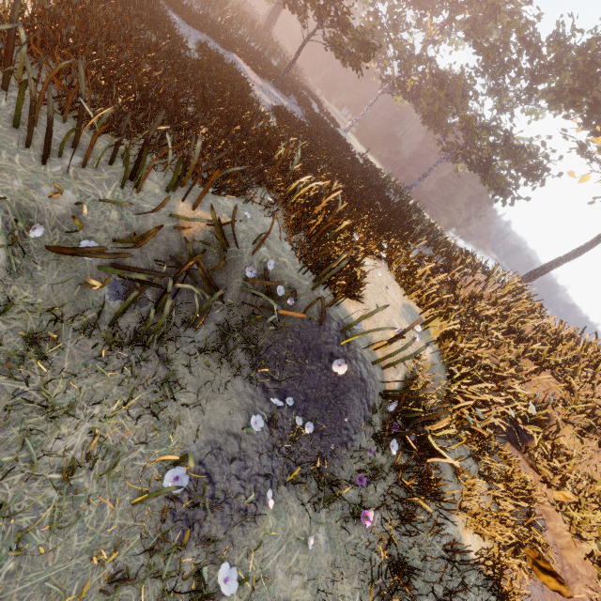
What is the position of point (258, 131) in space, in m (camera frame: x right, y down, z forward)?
(-1.37, -5.53, 9.86)

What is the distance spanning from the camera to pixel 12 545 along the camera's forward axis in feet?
8.23

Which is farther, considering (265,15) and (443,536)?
(265,15)

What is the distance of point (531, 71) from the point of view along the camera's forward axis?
2467 cm

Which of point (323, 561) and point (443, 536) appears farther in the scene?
point (443, 536)

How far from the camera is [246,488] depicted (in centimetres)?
401

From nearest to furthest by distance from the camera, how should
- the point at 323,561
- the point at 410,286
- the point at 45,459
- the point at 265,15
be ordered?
1. the point at 45,459
2. the point at 323,561
3. the point at 410,286
4. the point at 265,15

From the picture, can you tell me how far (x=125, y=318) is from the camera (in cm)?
442

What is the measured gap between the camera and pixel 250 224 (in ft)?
20.2

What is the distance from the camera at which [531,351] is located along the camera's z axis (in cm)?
1367

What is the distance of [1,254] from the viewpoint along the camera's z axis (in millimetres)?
3262

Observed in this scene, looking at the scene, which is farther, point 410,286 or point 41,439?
point 410,286

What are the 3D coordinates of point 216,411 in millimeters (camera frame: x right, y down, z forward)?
(-1235, 1635, 4414)

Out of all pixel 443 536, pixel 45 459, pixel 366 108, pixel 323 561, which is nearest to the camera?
pixel 45 459

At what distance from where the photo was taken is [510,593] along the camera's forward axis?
18.1 feet

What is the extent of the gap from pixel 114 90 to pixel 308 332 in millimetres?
5365

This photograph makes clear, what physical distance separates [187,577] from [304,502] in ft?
6.30

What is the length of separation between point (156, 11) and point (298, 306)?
1304 cm

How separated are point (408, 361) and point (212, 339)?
5.00 meters

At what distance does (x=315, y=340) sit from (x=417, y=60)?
39006 mm

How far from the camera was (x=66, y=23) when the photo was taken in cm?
597

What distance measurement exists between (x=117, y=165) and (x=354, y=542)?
268 inches

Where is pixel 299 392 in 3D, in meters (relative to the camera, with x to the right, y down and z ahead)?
(-0.03, 1.66, 5.44)
